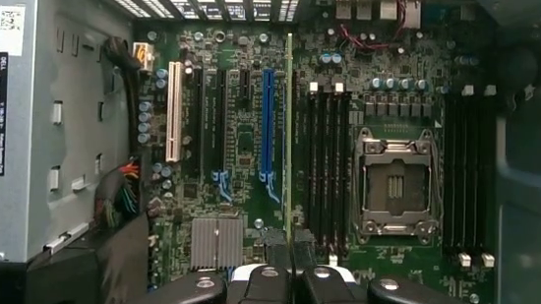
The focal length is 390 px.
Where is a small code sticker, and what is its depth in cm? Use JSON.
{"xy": [10, 14], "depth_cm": 20.3}
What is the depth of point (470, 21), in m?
0.34
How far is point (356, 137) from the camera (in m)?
0.35
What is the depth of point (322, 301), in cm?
8.5
